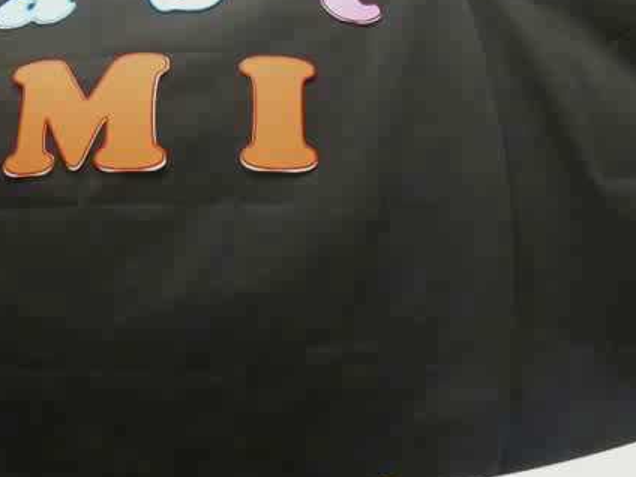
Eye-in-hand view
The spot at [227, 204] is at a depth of 47 inches.
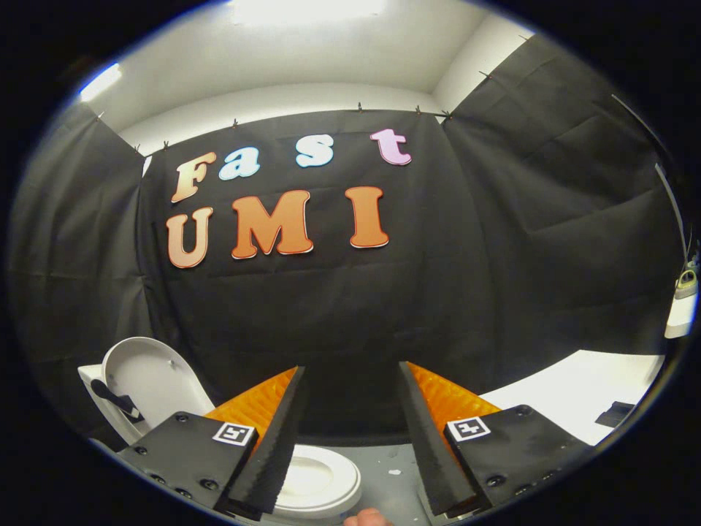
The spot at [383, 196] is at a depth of 47 inches.
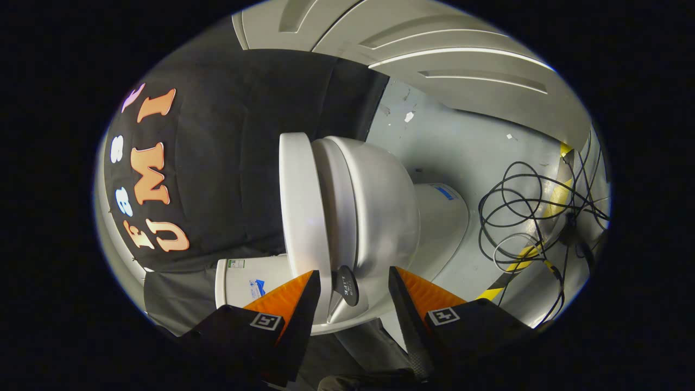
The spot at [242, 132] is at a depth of 32 inches.
